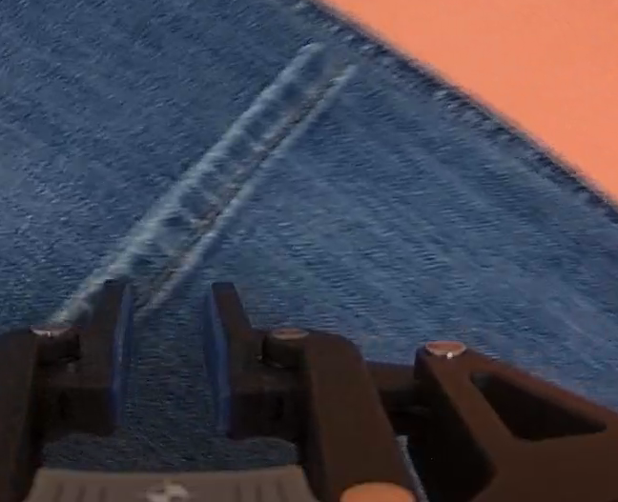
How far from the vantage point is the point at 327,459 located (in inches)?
2.82

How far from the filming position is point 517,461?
0.071m

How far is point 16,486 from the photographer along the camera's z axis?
0.063m

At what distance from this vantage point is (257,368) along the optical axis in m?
0.099

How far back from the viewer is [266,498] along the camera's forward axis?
0.064 metres

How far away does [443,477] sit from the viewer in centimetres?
8.2

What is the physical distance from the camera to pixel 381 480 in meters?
0.069
